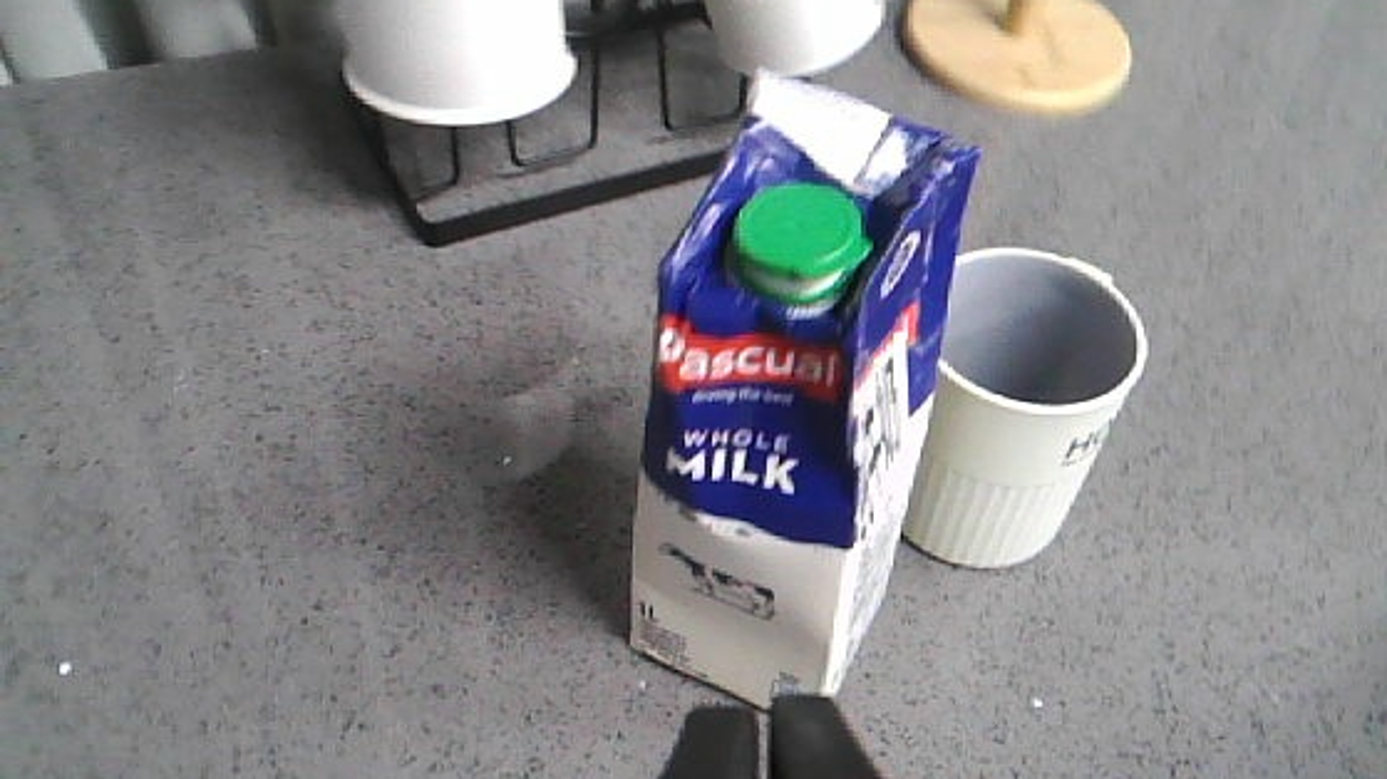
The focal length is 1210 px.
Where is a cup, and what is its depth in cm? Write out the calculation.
Location: (1045, 341)
Edge pixels: (999, 567), (1061, 258)
Size in the image = √((1061 - 999)² + (567 - 258)²) = 315 px
Physical size ≈ 11.5 cm
Depth = focal length × physical size / size in the image = 1210 × 11.5 / 315 = 44.2 cm
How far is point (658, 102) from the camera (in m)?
0.639
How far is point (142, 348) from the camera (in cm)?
50.9
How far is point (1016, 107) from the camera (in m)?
0.659
